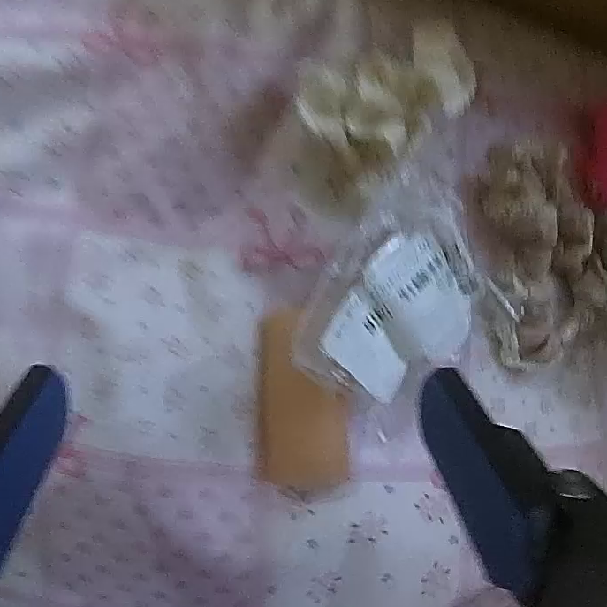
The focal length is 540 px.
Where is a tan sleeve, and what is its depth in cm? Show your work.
Position in the image: (303, 436)
Opposite edges: (256, 401), (349, 401)
Apparent span = 349 − 256 = 93 px
Physical span ≈ 2.6 cm
Distance = focal length × physical span ÷ apparent span = 540 × 2.6 ÷ 93 = 15.1 cm
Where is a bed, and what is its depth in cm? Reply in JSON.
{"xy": [3, 47], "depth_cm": 15.2}
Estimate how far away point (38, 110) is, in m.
0.155
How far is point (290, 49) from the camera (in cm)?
16.6
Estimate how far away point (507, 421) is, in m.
0.159
